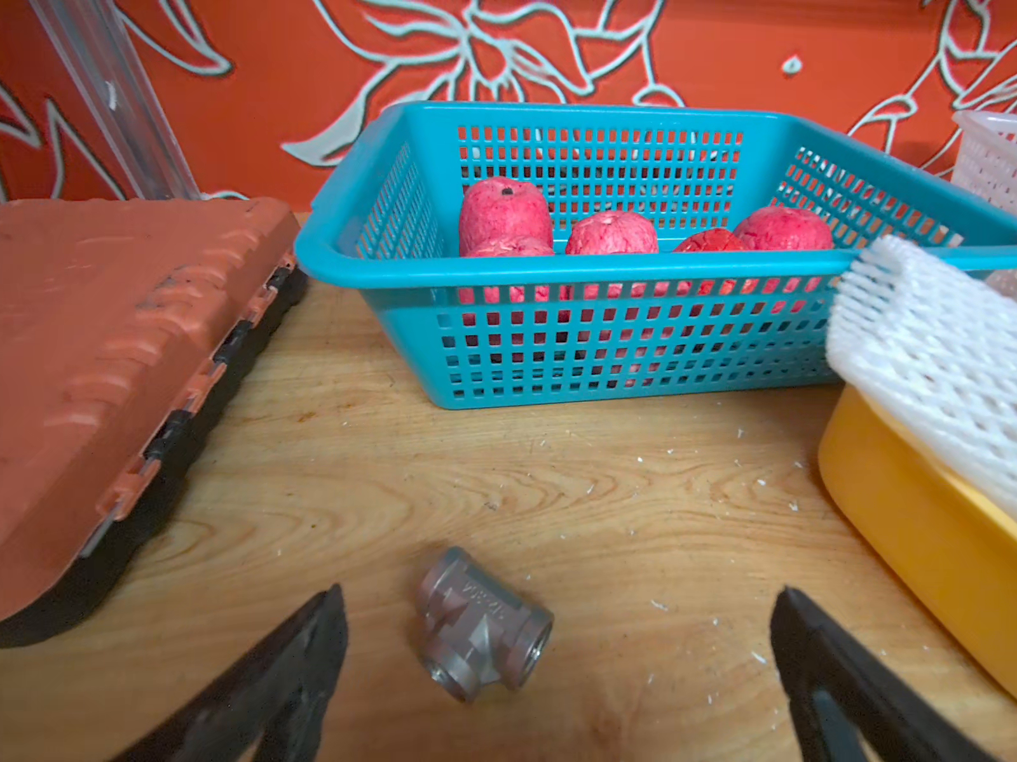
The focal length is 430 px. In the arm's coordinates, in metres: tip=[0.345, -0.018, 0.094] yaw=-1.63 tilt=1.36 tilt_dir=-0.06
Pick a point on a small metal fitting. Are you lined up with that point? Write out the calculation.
Small metal fitting: pixel (486, 641)
Going straight down, the gripper lands at: (551, 724)
Offset right in the image ≈ -0.023 m
Offset up in the image ≈ 0.016 m
Image right, in the arm's axes = (cos(yaw), sin(yaw)) = (cos(-1.63), sin(-1.63)) = (-0.059, -0.998)
Image up, in the arm's axes = (-sin(yaw), cos(yaw)) = (0.998, -0.059)
Move = offset right * image right + offset up * image up = -0.023 * (-0.059, -0.998) + 0.016 * (0.998, -0.059) = (0.017, 0.022) m
Goal = tip + move = (0.345, -0.018) + (0.017, 0.022) = (0.362, 0.004) m
Distance to move = sqrt(0.017^2 + 0.022^2) = 0.028 m
Lined up (within 0.02 m)? 0.028 >= 0.02, so no
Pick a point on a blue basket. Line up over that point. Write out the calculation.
Blue basket: pixel (546, 329)
Going straight down, the gripper lands at: (551, 724)
Offset right in the image ≈ -0.006 m
Offset up in the image ≈ 0.122 m
Image right, in the arm's axes = (cos(yaw), sin(yaw)) = (cos(-1.63), sin(-1.63)) = (-0.059, -0.998)
Image up, in the arm's axes = (-sin(yaw), cos(yaw)) = (0.998, -0.059)
Move = offset right * image right + offset up * image up = -0.006 * (-0.059, -0.998) + 0.122 * (0.998, -0.059) = (0.122, -0.001) m
Goal = tip + move = (0.345, -0.018) + (0.122, -0.001) = (0.467, -0.019) m
Distance to move = sqrt(0.122^2 + (-0.001)^2) = 0.122 m
Lined up before the move (within 0.02 m)? 0.122 >= 0.02, so no
